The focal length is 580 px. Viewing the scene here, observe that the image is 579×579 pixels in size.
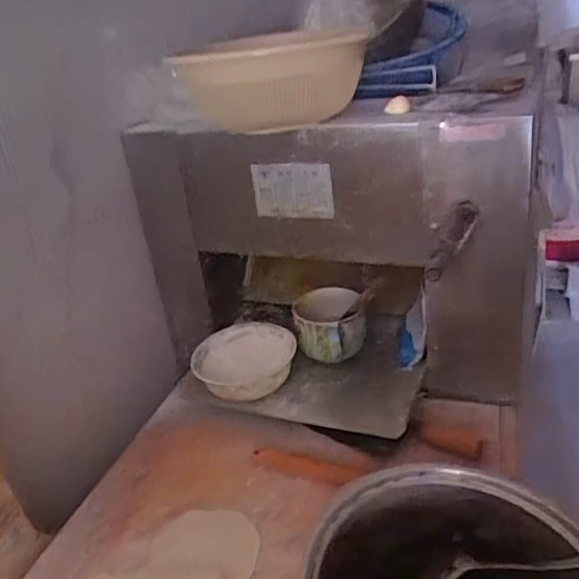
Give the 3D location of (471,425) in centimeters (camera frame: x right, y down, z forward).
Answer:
(27.3, 20.4, 86.1)

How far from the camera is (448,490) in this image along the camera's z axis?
590 millimetres

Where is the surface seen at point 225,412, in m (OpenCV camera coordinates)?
(-0.102, 0.196, 0.916)

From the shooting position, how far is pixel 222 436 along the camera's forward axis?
0.901 m

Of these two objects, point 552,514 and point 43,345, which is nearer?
point 552,514

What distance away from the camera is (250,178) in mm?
966

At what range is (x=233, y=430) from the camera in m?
0.901

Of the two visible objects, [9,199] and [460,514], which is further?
[9,199]

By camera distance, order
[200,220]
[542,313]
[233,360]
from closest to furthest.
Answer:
[233,360] → [200,220] → [542,313]

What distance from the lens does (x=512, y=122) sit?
0.717 m

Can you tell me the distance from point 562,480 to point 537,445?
14.4 centimetres

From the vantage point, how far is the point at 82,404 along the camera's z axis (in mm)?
1026

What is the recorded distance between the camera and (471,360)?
2.974ft

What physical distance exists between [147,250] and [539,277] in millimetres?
2005

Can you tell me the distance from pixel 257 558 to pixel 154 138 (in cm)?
66.1

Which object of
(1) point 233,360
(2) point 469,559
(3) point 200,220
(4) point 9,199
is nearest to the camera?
(2) point 469,559

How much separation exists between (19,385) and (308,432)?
1.663ft

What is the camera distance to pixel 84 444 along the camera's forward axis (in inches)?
40.71

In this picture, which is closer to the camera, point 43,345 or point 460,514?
point 460,514

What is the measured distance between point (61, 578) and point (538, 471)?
175.5cm

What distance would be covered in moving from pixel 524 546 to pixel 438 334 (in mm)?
382

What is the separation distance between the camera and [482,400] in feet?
3.017

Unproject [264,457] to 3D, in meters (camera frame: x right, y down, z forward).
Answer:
(-0.036, 0.238, 0.815)
